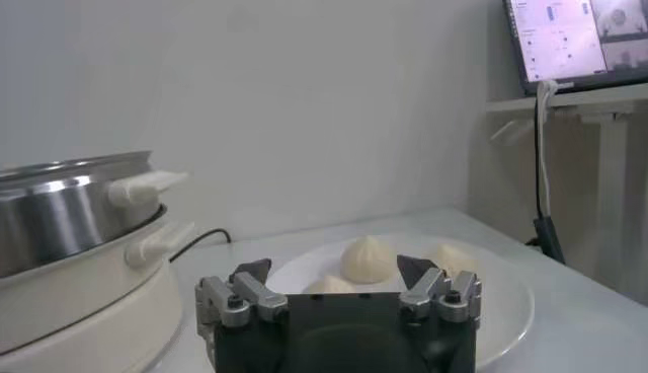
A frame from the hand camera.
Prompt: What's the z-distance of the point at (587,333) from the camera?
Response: About 31.7cm

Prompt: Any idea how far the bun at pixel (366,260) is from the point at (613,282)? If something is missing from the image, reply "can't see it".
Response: About 48.4cm

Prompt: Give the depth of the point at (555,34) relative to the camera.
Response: About 63.9cm

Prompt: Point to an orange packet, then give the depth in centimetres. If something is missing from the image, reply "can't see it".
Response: can't see it

